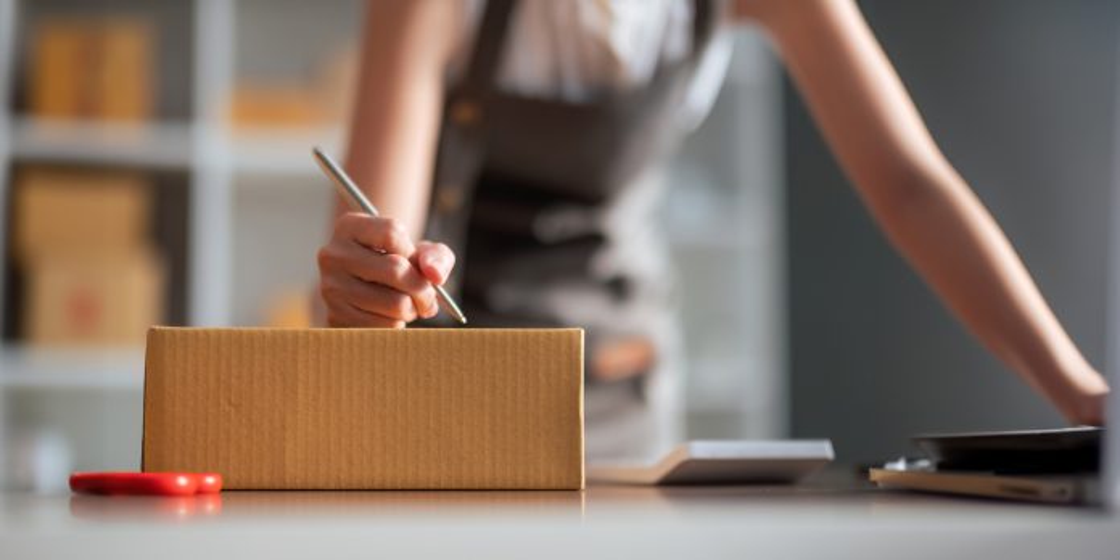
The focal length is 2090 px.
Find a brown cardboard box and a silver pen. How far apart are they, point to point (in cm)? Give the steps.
Brown cardboard box: at (366, 406), depth ≈ 118.2 cm
Silver pen: at (370, 210), depth ≈ 133.5 cm
Difference across the image ≈ 11.7 cm
Depth difference = 133.5 - 118.2 = 15.3 cm
Distance = √(difference across the image² + depth difference²) = √(11.7² + 15.3²) = 19.3 cm
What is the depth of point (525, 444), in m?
1.187
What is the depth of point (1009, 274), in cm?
158.1
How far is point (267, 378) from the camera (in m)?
1.178
